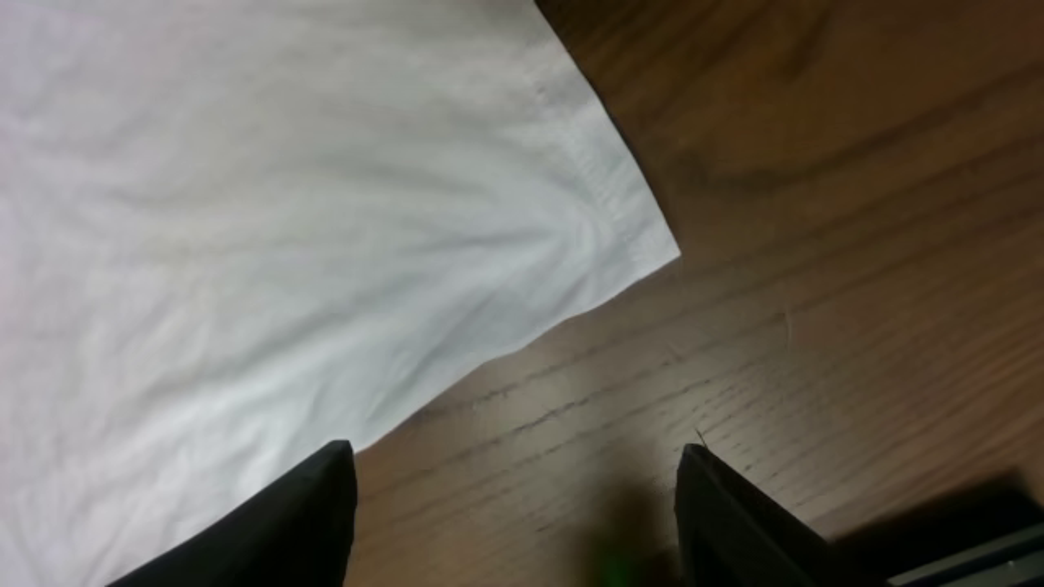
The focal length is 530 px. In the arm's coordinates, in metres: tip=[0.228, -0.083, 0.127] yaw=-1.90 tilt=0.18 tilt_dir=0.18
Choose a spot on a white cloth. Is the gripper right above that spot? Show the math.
White cloth: pixel (323, 193)
Where the gripper would land: (548, 285)
Gap right in the image ~ -0.099 m
Gap up in the image ~ 0.038 m
Image right, in the arm's axes = (cos(yaw), sin(yaw)) = (cos(-1.90), sin(-1.90)) = (-0.323, -0.946)
Image up, in the arm's axes = (-sin(yaw), cos(yaw)) = (0.946, -0.323)
Move = gap right * image right + gap up * image up = -0.099 * (-0.323, -0.946) + 0.038 * (0.946, -0.323) = (0.068, 0.081) m
Goal = tip + move = (0.228, -0.083) + (0.068, 0.081) = (0.296, -0.002) m
Length of the move = sqrt(0.068**2 + 0.081**2) = 0.106 m
Lined up (within 0.02 m)? 0.106 >= 0.02, so no
